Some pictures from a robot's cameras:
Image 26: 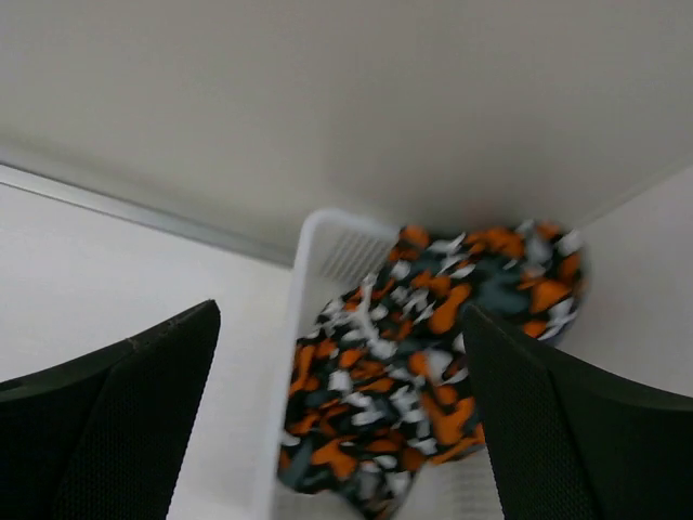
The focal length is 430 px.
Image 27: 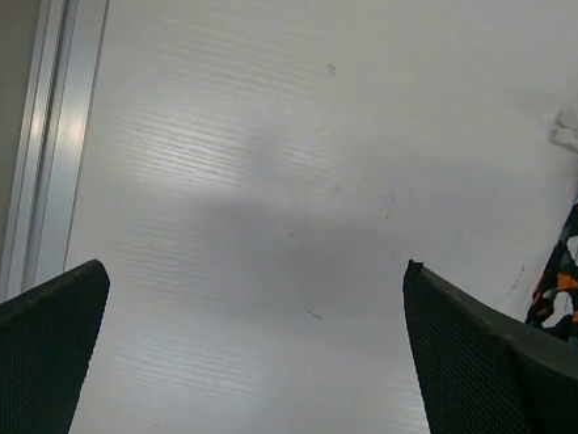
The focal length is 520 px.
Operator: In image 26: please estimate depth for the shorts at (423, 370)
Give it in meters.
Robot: 0.407
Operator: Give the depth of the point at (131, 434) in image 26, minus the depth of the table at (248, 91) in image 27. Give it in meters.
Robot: -0.255
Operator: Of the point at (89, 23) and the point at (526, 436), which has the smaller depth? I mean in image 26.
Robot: point at (526, 436)
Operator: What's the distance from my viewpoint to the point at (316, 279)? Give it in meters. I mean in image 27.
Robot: 0.362
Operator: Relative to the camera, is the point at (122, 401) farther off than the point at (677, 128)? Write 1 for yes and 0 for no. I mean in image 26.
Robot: 0
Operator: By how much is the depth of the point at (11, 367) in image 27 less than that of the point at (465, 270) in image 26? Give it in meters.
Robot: 0.319
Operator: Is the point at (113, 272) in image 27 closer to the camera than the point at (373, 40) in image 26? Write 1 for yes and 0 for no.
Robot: 0
